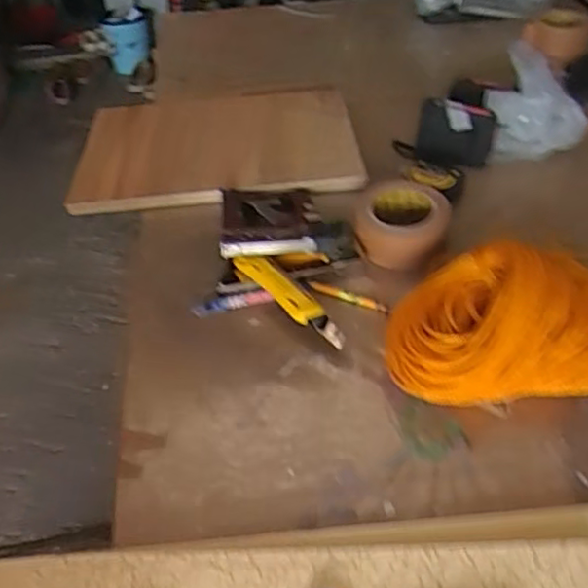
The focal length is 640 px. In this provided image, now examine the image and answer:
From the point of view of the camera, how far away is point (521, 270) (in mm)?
616

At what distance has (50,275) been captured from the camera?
6.234 feet

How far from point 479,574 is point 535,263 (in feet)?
0.968

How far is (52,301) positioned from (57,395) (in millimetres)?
346

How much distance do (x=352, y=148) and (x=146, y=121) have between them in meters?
0.358

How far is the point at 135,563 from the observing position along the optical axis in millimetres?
503

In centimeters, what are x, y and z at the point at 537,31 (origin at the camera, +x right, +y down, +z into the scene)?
(45.3, -48.8, 118.4)

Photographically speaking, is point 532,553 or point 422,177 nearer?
point 532,553

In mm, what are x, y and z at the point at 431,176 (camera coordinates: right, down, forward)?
(176, -150, 818)

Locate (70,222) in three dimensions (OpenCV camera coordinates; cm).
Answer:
(-69.4, -22.2, 196.4)

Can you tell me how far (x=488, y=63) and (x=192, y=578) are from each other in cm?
117.6

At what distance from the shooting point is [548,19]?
1.196 m

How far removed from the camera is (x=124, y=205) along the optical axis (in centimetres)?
87.1

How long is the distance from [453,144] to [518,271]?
327 millimetres

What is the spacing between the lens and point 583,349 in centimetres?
59.2

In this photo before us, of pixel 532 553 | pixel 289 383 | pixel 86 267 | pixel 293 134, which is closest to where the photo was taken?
pixel 532 553

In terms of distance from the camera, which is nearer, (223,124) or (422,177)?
(422,177)

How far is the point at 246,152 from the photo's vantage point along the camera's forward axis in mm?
1096

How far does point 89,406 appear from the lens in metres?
1.573

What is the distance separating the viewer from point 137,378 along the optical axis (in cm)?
66.3

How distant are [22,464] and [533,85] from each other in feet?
4.295

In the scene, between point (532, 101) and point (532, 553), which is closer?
point (532, 553)

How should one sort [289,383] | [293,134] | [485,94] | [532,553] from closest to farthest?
[532,553] < [289,383] < [485,94] < [293,134]
